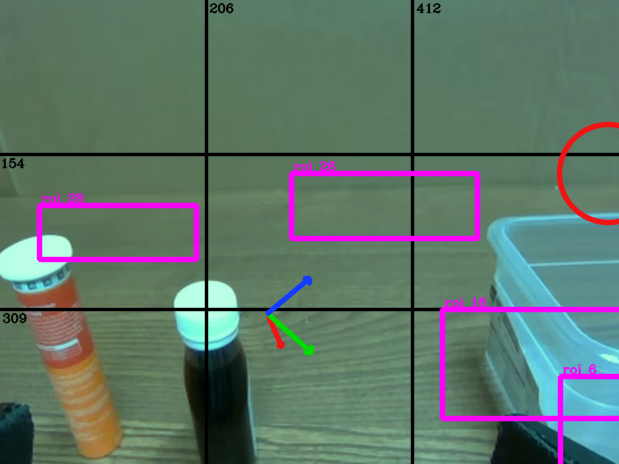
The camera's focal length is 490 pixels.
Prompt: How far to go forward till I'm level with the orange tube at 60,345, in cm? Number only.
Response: 12.7

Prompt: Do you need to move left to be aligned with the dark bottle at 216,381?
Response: yes

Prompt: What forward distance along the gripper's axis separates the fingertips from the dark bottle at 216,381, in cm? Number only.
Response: 10.9

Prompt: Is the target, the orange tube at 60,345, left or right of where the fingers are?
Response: left

